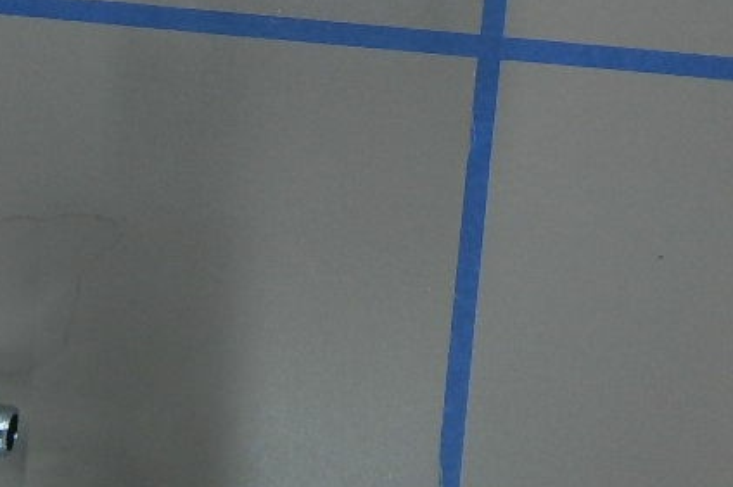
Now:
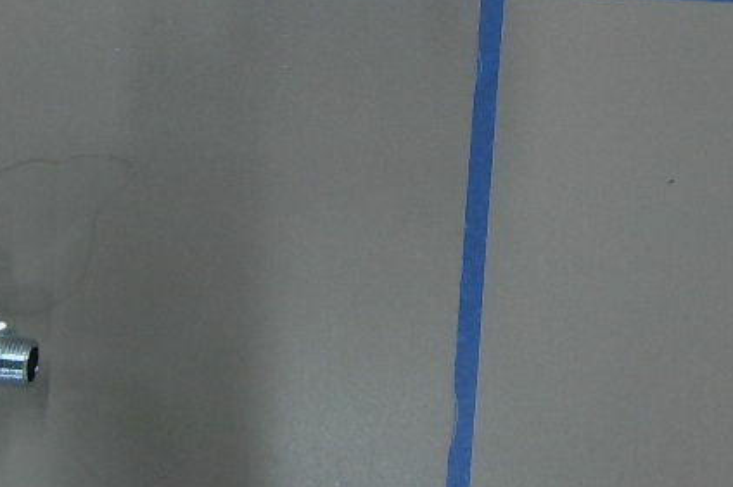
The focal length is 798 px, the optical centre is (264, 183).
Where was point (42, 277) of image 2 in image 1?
[23, 338]
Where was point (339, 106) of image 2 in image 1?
[331, 171]
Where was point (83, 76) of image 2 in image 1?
[71, 134]
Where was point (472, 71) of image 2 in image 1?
[466, 140]
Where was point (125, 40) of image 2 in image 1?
[114, 98]
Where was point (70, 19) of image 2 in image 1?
[58, 75]
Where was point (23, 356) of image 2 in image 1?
[3, 425]
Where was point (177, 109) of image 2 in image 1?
[166, 170]
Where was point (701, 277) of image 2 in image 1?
[687, 353]
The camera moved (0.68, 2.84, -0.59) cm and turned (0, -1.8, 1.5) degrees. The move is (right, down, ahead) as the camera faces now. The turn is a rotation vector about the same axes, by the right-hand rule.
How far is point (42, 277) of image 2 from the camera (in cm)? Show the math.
Match in image 1: (23, 338)
Lens distortion: small
With the camera's turn undone = (23, 338) rotated by (0, 1.8, -1.5) degrees = (54, 343)
Shift in y = 343 - 277 = 66 px
Pixels from centre = 343 - 183 = 160 px
Depth = (focal length * move down - pixels from centre * move ahead) / shift = (798 * 2.84 - 160 * (-0.59)) / 66 = (2266.32 - (-94.4)) / 66 = 2360.72 / 66 = 35.8 cm
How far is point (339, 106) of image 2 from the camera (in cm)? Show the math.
Match in image 1: (331, 171)
Lens distortion: small
With the camera's turn undone = (331, 171) rotated by (0, 1.8, -1.5) degrees = (356, 169)
Shift in y = 169 - 106 = 63 px
Pixels from centre = 169 - 183 = -14 px
Depth = (focal length * move down - pixels from centre * move ahead) / shift = (798 * 2.84 - (-14) * (-0.59)) / 63 = (2266.32 - 8.26) / 63 = 2258.06 / 63 = 35.8 cm
